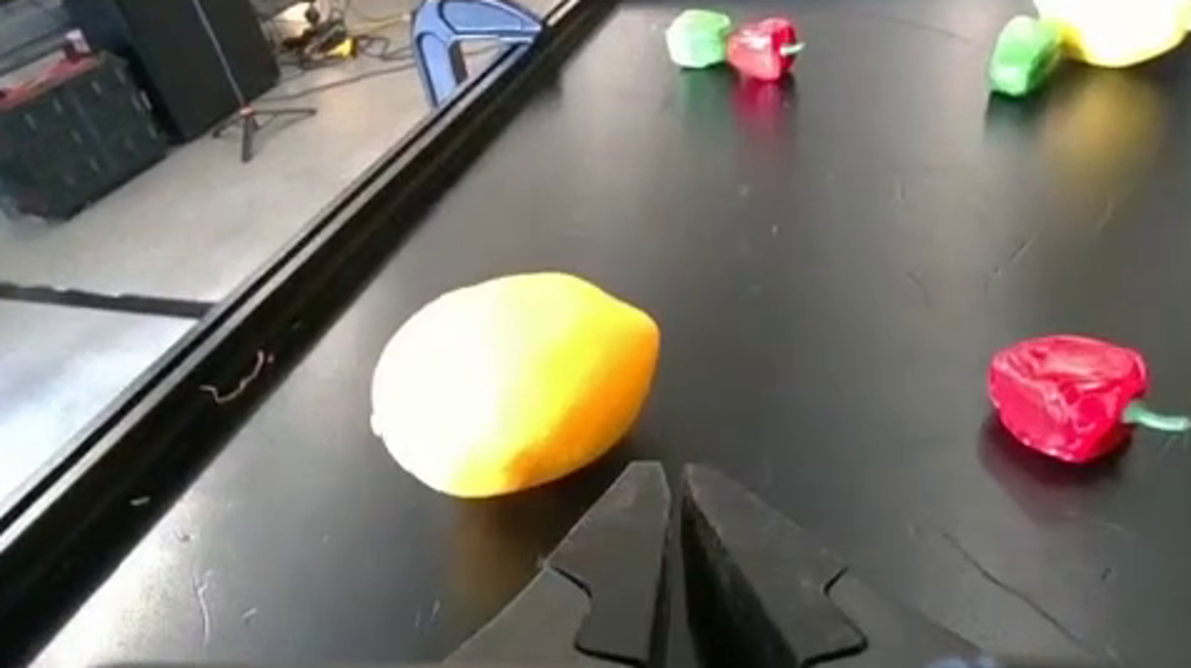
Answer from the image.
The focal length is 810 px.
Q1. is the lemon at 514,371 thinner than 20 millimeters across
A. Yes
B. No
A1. B

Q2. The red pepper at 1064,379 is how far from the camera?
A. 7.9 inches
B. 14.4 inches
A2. A

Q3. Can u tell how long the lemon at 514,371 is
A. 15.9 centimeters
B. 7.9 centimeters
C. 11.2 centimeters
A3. B

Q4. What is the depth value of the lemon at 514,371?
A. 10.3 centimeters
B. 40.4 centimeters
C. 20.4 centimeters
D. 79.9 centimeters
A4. C

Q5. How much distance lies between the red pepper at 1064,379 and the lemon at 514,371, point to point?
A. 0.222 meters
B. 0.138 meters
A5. B

